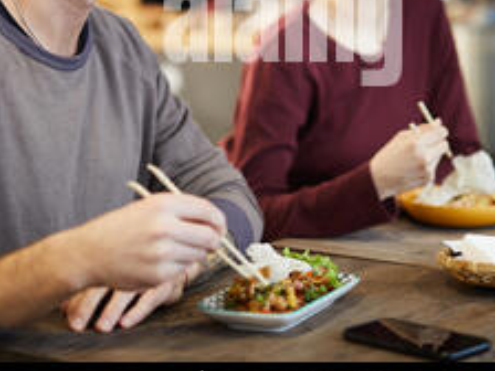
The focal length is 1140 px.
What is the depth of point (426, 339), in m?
1.289
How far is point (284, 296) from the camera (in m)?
1.397
